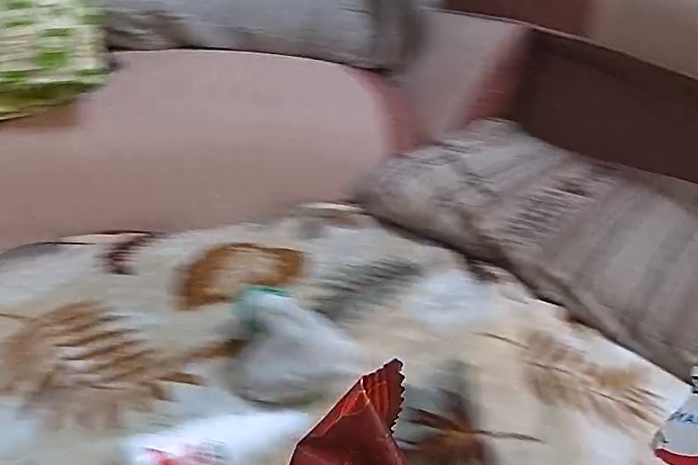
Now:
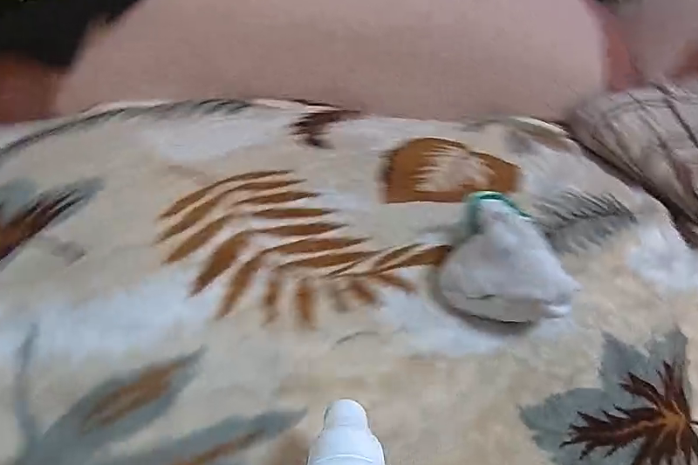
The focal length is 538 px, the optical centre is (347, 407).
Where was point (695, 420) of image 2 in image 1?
[484, 432]
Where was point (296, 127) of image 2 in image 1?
[102, 259]
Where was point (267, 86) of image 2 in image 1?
[78, 223]
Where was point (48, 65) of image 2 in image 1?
out of view
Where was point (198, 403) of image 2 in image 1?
out of view
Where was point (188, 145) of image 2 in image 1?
[12, 290]
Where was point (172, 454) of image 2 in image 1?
out of view
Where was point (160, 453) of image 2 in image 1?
out of view
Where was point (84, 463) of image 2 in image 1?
out of view
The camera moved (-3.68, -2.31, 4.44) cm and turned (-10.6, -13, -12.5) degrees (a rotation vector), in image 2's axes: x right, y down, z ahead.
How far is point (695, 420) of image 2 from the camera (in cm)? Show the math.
Match in image 1: (484, 432)
Lens distortion: too large to triangulate
Depth ≈ 25.5 cm
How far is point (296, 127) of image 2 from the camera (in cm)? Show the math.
Match in image 1: (102, 259)
Lens distortion: too large to triangulate
Depth ≈ 38.4 cm
